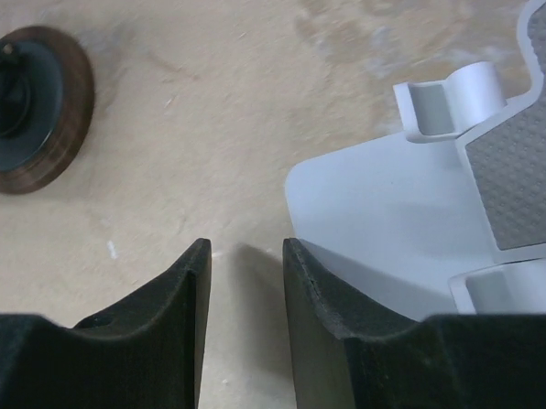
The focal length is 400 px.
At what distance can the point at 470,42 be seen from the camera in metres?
0.150

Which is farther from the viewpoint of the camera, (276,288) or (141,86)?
(141,86)

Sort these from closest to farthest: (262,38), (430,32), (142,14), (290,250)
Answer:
(290,250) → (430,32) → (262,38) → (142,14)

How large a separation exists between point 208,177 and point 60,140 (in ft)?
0.265

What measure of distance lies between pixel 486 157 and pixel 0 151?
0.708 ft

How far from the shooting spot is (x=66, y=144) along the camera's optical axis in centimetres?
19.1

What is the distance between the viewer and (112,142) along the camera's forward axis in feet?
0.624

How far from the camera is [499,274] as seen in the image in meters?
0.088

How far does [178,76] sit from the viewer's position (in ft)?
0.605

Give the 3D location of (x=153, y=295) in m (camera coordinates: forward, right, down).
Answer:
(0.089, -0.027, 0.021)

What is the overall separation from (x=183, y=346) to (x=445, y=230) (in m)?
0.088

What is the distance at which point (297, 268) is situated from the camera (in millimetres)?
112

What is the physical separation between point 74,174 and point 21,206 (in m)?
0.037

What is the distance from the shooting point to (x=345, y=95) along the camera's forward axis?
16.0 cm

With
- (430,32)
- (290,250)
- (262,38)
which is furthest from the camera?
(262,38)

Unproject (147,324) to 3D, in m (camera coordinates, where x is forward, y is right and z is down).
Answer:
(0.069, -0.022, 0.021)

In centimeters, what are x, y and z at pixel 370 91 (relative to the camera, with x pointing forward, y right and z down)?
(15.8, 3.8, -4.4)

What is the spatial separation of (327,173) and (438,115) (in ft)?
0.178

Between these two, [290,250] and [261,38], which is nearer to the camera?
[290,250]

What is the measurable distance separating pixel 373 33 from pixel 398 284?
99mm

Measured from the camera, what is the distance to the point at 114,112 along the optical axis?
192 mm

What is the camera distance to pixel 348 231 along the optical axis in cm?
14.1

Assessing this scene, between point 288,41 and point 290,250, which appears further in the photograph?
point 288,41
